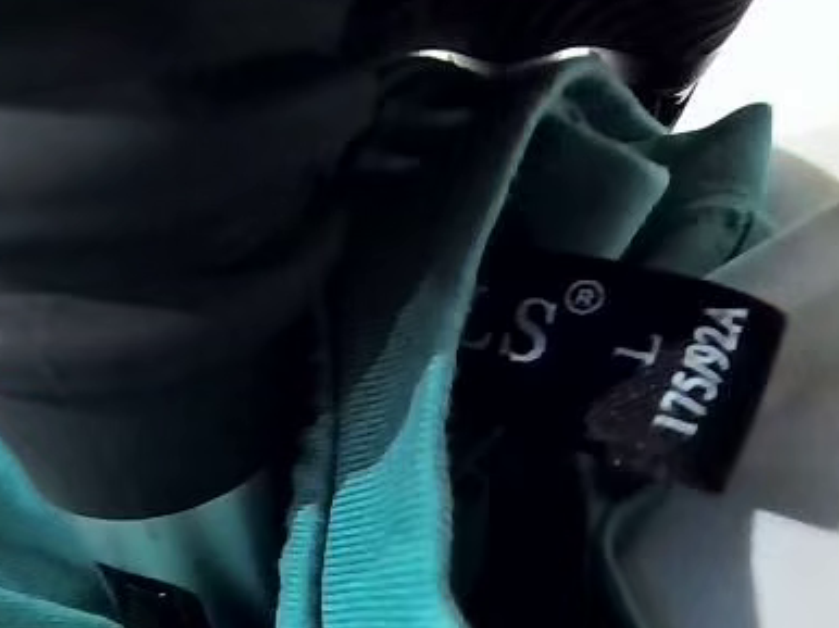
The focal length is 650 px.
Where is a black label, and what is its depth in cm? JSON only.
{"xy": [629, 363], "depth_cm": 7.0}
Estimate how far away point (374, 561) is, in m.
0.062
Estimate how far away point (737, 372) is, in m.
0.068
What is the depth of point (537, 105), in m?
0.067
